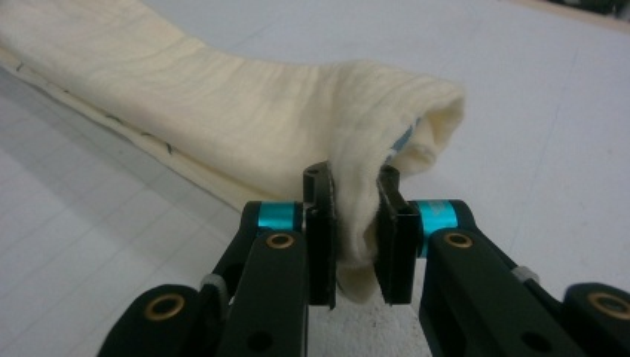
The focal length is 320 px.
Query: What's the distance to the point at column 523, row 101 from the camera position in m? Return JSON.
Result: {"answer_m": 0.198}
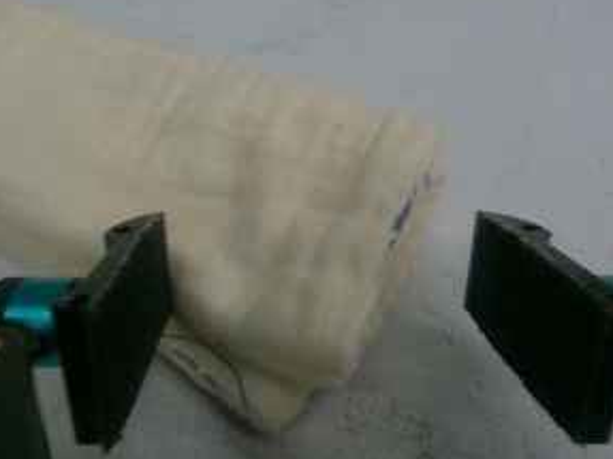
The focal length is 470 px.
Query: What's the distance to the point at column 35, row 107 from the camera position in m? Return JSON.
Result: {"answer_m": 0.122}
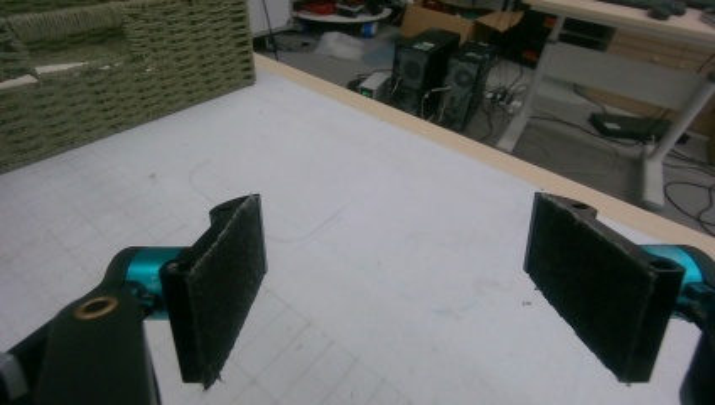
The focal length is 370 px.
Query: What's the distance to the point at column 334, row 54 from the camera position in m? Return JSON.
Result: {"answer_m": 2.481}
